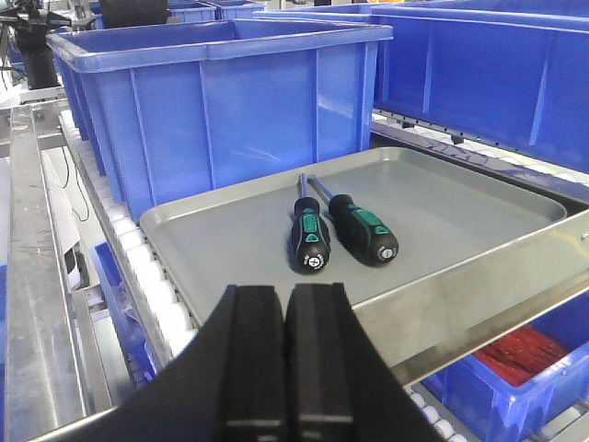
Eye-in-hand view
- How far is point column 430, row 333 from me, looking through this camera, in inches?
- Its depth is about 12 inches.
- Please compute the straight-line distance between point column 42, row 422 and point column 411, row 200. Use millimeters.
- Roughly 364 millimeters.
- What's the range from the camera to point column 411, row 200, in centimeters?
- Roughly 47 centimeters.
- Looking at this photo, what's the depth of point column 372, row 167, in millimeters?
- That's 559 millimeters.
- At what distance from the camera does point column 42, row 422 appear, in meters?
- I'd estimate 0.22 meters.
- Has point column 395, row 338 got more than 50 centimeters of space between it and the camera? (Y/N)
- N
